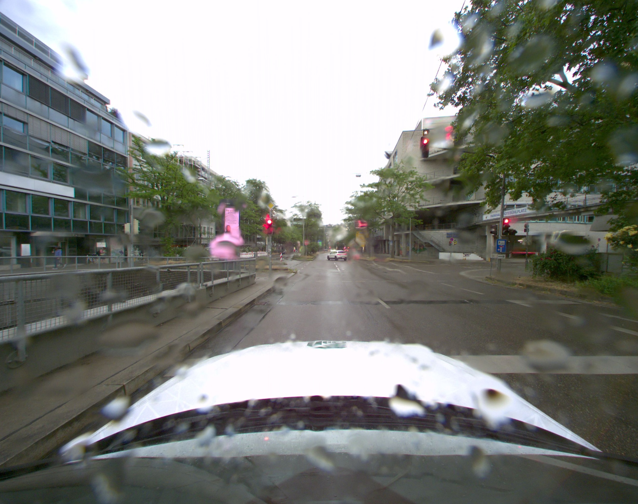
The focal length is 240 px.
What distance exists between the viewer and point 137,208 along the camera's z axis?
30340 mm

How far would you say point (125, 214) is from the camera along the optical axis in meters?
28.2

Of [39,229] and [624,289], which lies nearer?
[624,289]

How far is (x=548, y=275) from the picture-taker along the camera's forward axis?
34.8 ft

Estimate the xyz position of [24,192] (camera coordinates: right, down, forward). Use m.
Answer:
(-23.03, -4.44, 18.37)

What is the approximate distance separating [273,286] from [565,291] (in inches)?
412

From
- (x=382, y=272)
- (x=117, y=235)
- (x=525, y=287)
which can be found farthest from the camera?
(x=117, y=235)

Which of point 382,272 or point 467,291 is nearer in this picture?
point 467,291

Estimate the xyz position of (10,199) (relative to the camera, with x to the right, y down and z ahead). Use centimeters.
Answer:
(-2484, -403, 1896)

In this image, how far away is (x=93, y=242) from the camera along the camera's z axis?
1037 inches

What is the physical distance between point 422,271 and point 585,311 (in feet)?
41.1

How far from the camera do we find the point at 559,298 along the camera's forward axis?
753cm

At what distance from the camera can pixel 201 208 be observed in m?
30.0

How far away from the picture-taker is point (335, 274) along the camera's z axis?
15.9 meters

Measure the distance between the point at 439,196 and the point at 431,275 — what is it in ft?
103

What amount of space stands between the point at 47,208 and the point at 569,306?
4001 cm

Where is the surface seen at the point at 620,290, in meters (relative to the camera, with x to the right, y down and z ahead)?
(8.39, 1.12, 6.75)

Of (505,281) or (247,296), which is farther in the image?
(505,281)

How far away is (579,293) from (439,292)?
4.16 metres

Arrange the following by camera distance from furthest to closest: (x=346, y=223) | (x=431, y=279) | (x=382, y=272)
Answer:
(x=346, y=223), (x=382, y=272), (x=431, y=279)

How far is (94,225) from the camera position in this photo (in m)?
24.4

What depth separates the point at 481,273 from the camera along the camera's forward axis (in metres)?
16.1

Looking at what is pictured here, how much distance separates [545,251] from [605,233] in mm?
3581
